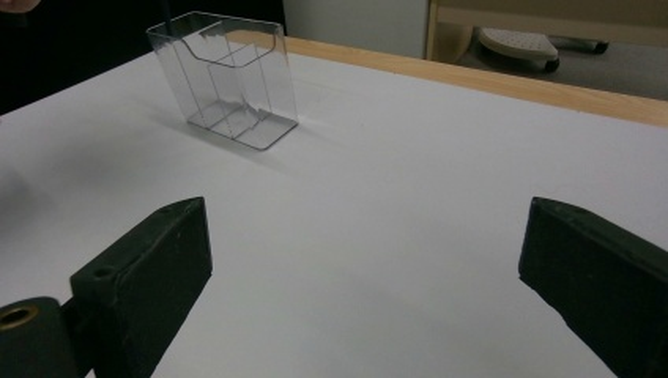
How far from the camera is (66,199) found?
12.09 inches

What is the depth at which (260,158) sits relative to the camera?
0.327 m

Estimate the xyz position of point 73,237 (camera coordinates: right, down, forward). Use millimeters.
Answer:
(-209, 39, 273)

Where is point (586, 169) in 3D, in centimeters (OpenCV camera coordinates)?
(20.6, -1.6, 27.7)

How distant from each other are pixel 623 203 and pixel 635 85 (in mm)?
1666

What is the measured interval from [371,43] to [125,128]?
136.0 centimetres

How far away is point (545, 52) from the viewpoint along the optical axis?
1.535 meters

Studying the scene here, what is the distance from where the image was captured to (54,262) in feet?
0.835

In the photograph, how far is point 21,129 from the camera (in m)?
0.409

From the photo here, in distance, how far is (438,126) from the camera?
0.338 metres

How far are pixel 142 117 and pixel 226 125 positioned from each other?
0.138 meters

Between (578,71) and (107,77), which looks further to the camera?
(578,71)

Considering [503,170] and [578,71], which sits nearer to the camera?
[503,170]

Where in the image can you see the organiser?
(224,81)

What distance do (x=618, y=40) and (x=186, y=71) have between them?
1.347 m

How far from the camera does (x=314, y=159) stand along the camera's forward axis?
316 mm

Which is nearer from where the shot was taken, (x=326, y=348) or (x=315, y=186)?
(x=326, y=348)

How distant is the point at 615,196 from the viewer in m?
0.253
